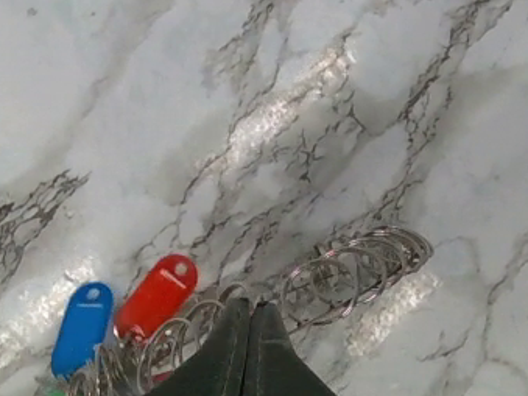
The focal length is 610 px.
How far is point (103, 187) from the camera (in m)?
0.291
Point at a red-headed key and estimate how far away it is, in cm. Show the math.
Position in the image: (167, 289)
Edges: (124, 338), (191, 259)
Apparent span = sqrt((191 - 124)^2 + (338 - 259)^2) = 104 px
Actual span ≈ 4.8 cm
Distance = focal length * actual span / apparent span = 610 * 4.8 / 104 = 28.2 cm
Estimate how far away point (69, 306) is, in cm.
28.2
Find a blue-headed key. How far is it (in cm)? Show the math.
Position in the image: (91, 304)
Edges: (69, 377), (98, 283)
Apparent span = sqrt((98 - 69)^2 + (377 - 283)^2) = 98 px
Actual span ≈ 4.4 cm
Distance = focal length * actual span / apparent span = 610 * 4.4 / 98 = 27.4 cm
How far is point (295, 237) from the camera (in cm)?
30.8
